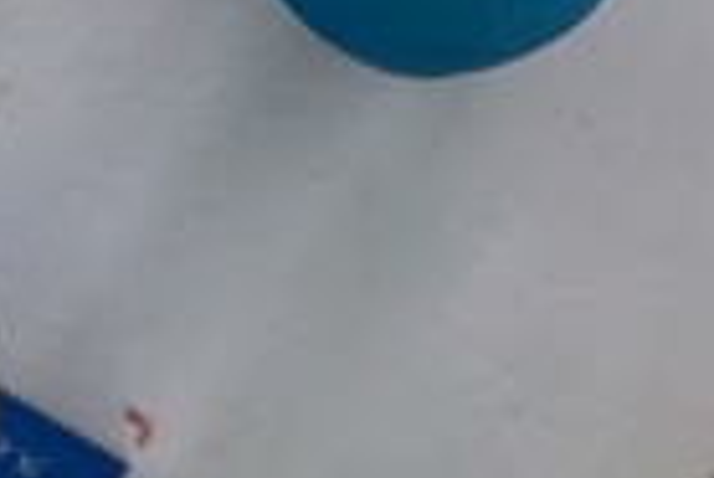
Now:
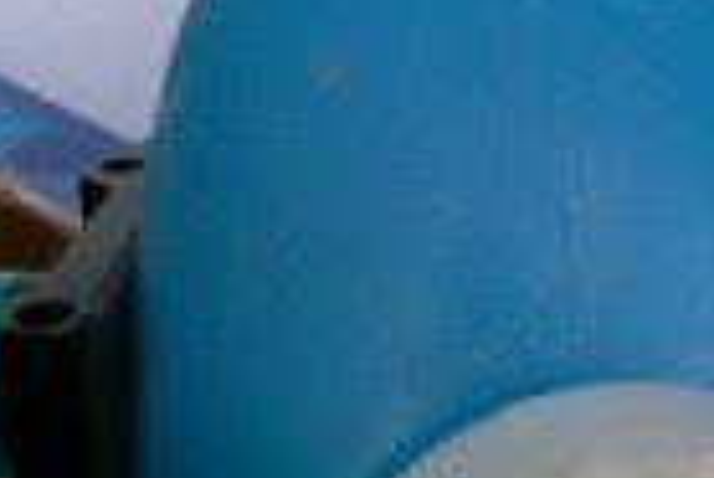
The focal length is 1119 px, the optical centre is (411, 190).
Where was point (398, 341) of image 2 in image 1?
out of view
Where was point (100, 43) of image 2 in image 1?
out of view
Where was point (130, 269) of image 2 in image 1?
on the gripper
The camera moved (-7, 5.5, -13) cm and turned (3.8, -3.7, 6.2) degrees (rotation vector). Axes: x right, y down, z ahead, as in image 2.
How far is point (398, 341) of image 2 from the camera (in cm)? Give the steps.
Match in image 1: out of view, so can't triangulate
Depth by eye ~ 7.6 cm
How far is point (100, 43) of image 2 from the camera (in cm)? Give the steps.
Match in image 1: out of view, so can't triangulate
Depth by eye ~ 42.6 cm
